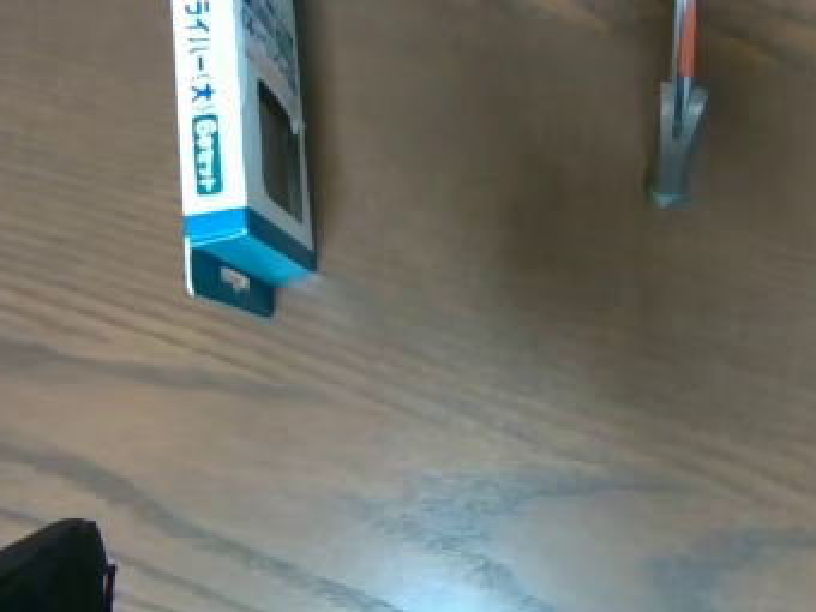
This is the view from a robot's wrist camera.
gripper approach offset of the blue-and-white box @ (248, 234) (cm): 16.0
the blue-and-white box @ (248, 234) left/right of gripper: left
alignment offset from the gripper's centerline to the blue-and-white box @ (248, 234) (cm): 8.8 to the left, 2.5 down
